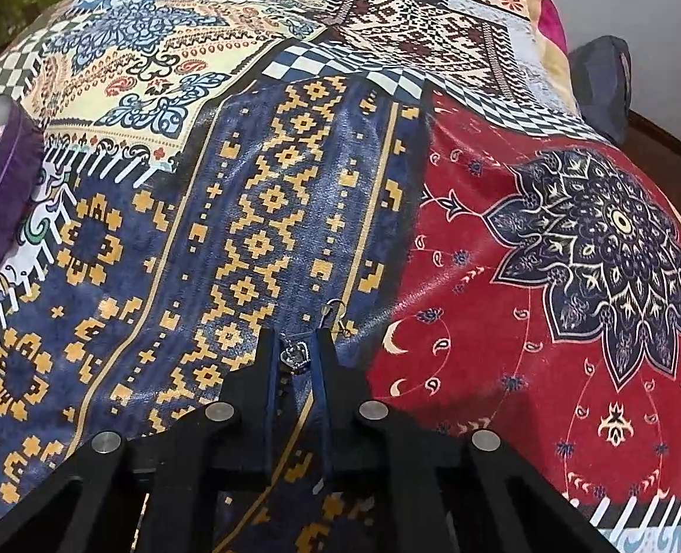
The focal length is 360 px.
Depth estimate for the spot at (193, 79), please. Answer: roughly 152 millimetres
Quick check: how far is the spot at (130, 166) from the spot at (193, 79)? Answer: roughly 60 millimetres
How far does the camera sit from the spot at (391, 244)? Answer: roughly 133 millimetres
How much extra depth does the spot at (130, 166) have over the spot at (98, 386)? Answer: roughly 24 millimetres
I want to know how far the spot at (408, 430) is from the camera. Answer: roughly 75 millimetres
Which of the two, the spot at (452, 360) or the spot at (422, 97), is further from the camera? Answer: the spot at (422, 97)
